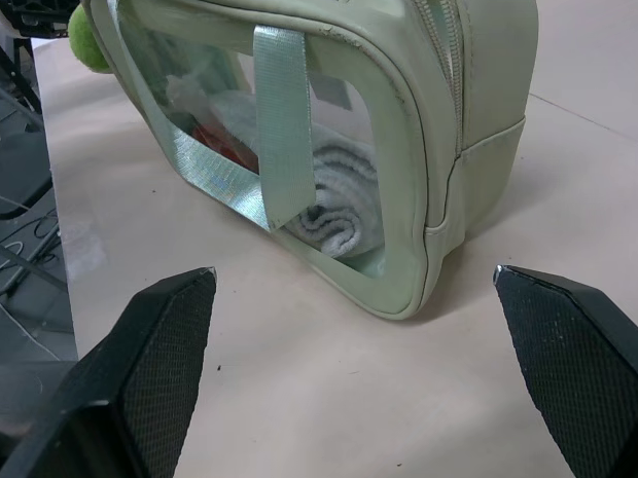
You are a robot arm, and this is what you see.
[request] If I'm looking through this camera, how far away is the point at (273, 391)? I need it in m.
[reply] 0.190
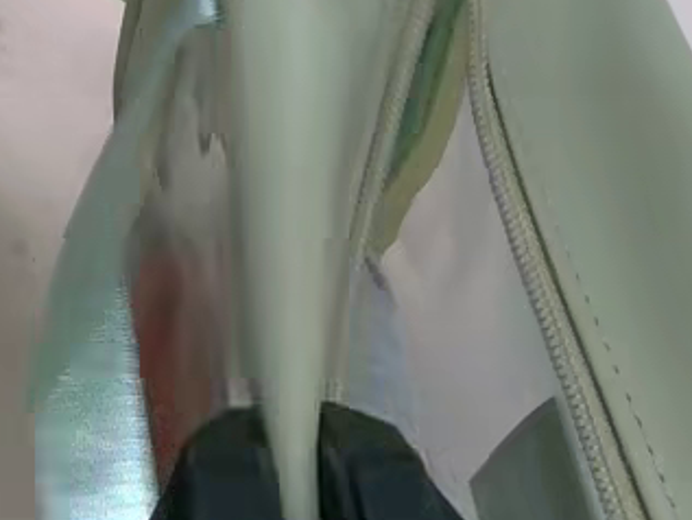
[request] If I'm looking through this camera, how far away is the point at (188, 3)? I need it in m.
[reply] 0.127
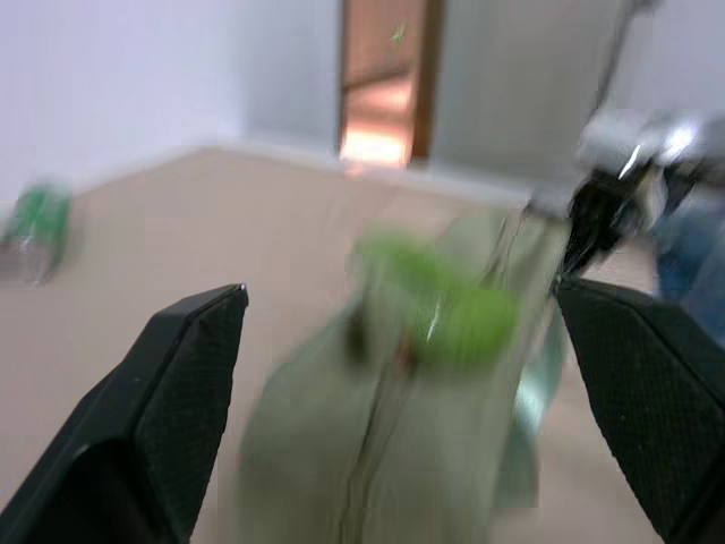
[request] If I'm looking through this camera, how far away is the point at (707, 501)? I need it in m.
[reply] 0.062
